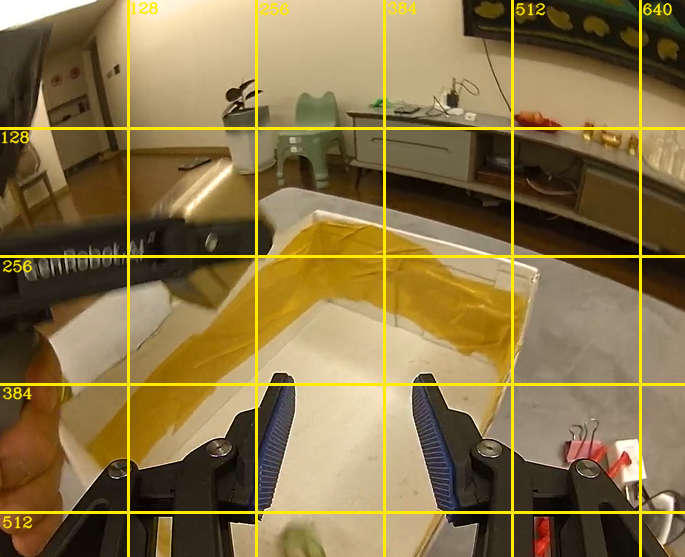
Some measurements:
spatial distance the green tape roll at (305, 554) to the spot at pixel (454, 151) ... 1.51 meters
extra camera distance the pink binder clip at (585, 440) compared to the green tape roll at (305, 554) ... 0.04 meters
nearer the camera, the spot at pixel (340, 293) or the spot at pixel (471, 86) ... The spot at pixel (340, 293)
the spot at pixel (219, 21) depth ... 2.01 meters
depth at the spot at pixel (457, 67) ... 1.41 meters
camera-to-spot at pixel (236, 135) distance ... 2.11 meters
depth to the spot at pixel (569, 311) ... 0.36 meters
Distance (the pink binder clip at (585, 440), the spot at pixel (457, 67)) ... 1.72 meters
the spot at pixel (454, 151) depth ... 1.38 meters
